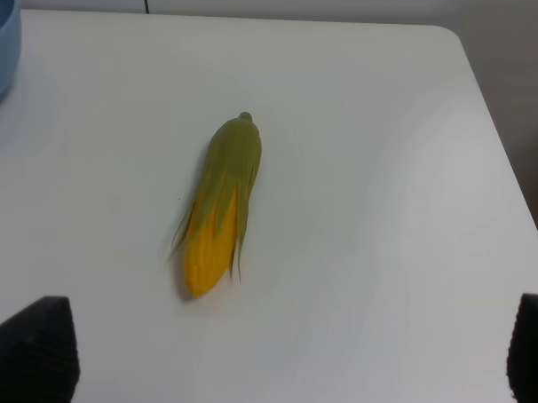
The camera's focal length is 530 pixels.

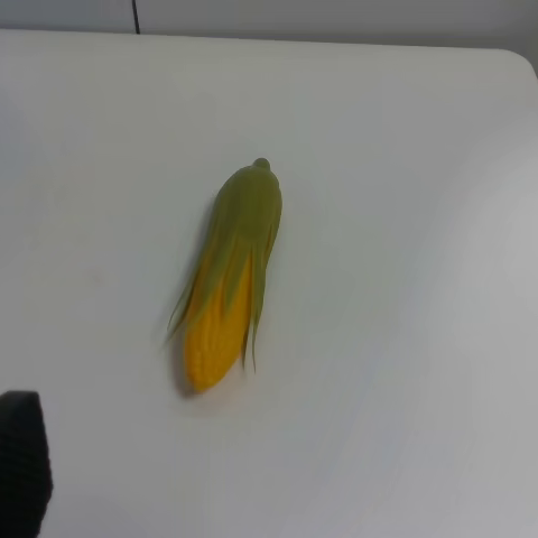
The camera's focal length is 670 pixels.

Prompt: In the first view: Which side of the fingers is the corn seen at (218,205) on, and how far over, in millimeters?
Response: left 55 millimeters

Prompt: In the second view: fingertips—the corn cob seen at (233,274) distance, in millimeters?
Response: 314 millimeters

